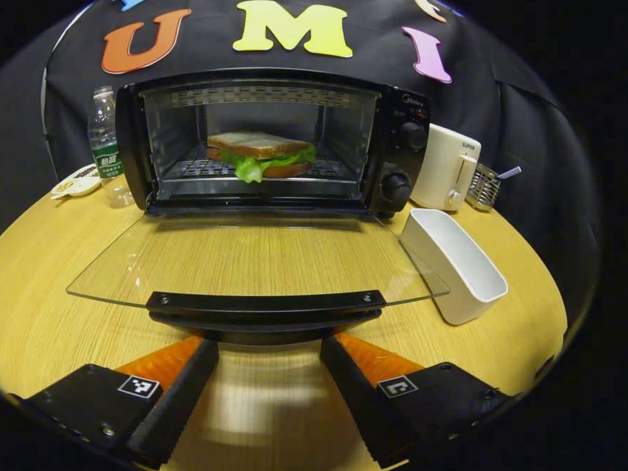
distance between the toaster at (446, 166) and the black bar handle at (266, 302):
33.9 cm
more distant: the black bar handle at (266, 302) or the point at (274, 262):
the point at (274, 262)
farther from lens, the lettuce sandwich at (259, 154) or the toaster at (446, 166):
the toaster
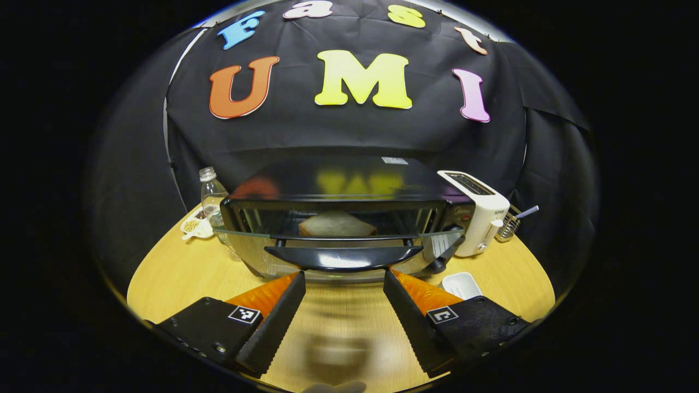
distance between the black electric oven at (338, 183) and the point at (300, 308):
23.2 cm
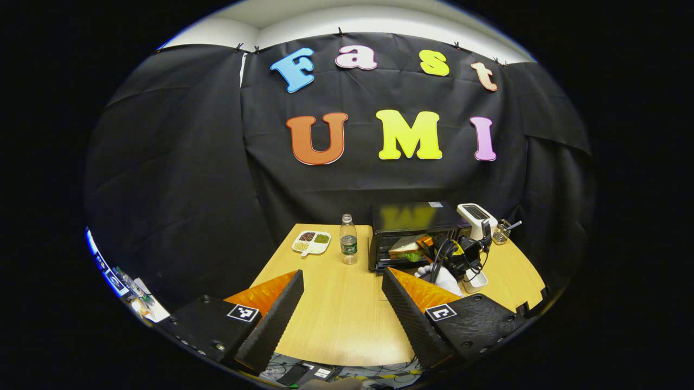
distance between the point at (282, 125) and the table at (336, 325):
97.1 cm
